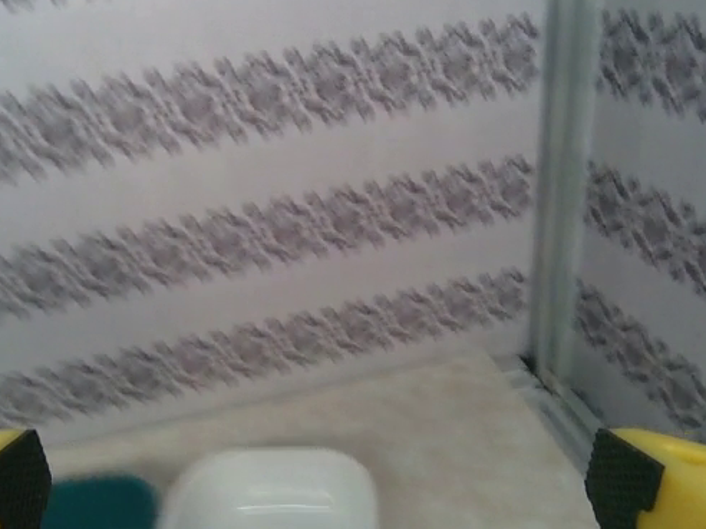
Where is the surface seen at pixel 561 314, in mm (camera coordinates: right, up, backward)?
(234, -56, -650)

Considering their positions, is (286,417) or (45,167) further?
(286,417)

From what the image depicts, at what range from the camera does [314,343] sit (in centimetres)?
62.5

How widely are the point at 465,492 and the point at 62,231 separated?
43.7cm

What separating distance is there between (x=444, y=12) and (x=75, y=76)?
32.0 cm

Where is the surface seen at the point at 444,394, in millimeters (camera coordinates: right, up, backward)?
(99, -143, -630)

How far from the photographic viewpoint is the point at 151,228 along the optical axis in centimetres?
51.9

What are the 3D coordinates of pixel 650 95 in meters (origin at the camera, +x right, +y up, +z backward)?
(0.235, 0.134, -0.455)

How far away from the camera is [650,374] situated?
536mm

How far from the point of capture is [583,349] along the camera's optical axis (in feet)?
2.104

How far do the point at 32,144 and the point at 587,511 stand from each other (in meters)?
0.566

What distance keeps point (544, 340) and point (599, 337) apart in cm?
8.0

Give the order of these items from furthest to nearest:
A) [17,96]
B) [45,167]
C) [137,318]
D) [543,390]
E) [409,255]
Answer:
1. [543,390]
2. [409,255]
3. [137,318]
4. [45,167]
5. [17,96]

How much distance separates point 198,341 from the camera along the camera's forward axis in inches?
23.13

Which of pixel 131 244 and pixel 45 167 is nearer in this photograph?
pixel 45 167

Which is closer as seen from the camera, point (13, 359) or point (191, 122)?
point (191, 122)

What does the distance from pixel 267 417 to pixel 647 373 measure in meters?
0.380

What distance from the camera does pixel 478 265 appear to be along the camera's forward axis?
633 mm

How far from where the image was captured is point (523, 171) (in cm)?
59.1

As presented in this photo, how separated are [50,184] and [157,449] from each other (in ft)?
0.971

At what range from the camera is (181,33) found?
449mm

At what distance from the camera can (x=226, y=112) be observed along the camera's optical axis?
0.488 m

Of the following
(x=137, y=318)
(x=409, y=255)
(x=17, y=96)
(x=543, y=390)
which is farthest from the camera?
(x=543, y=390)
